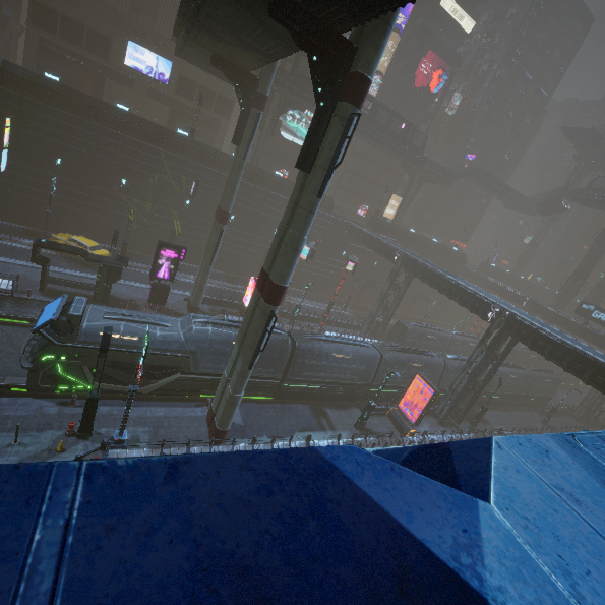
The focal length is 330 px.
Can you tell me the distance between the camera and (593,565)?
1144mm

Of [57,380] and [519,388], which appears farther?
[519,388]

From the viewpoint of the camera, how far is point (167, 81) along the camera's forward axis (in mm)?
43738

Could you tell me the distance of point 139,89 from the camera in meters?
43.2

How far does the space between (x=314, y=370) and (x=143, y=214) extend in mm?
26605

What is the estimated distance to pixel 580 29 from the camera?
59239 millimetres

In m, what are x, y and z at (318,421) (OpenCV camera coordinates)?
(1.21, 8.59, 23.77)

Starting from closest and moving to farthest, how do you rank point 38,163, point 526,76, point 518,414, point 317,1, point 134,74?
point 317,1, point 38,163, point 518,414, point 134,74, point 526,76

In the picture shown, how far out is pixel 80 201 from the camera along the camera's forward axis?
34.2 m

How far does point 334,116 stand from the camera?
1299 cm

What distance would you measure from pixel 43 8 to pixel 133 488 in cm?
5752

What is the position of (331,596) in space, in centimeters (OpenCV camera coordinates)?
(7, 66, 75)

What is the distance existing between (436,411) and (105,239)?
39.3 meters

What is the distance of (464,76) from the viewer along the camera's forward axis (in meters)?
61.2

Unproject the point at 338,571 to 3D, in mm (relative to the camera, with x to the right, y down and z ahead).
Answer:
(87, 652, 801)

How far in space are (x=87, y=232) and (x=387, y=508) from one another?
43.0m

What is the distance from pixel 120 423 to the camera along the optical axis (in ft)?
57.3

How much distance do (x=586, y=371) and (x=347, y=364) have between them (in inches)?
619

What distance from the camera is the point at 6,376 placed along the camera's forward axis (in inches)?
701

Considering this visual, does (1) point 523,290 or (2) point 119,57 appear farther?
(1) point 523,290

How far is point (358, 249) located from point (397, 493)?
166 ft

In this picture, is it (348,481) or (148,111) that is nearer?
(348,481)

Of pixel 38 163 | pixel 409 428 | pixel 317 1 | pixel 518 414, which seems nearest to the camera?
pixel 317 1
